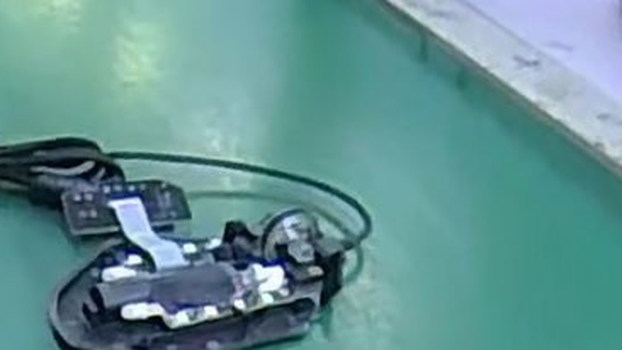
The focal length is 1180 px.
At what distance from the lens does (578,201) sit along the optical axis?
0.635 m

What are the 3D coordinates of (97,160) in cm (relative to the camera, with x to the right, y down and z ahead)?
(-9.0, -0.6, 49.4)

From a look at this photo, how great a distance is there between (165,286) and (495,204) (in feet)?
1.103

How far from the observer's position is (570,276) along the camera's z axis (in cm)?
63.1

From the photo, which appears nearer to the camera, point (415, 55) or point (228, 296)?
point (228, 296)

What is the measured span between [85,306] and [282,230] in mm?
83

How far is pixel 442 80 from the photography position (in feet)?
2.664

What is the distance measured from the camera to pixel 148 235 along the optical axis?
46.9 centimetres

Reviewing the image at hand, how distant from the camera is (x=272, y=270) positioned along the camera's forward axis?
0.448 metres

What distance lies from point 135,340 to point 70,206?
7.9 centimetres

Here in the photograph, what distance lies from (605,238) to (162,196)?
0.240m

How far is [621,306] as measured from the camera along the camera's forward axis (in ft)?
1.952

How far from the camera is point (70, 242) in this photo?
1.520 ft

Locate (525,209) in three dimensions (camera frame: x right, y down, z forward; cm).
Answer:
(12.0, 2.0, 68.4)

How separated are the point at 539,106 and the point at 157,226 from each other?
0.259m

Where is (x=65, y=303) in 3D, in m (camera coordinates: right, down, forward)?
(-0.089, 0.047, 0.423)

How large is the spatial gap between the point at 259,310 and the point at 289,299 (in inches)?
0.56

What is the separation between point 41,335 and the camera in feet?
1.347

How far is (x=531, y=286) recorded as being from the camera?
669mm
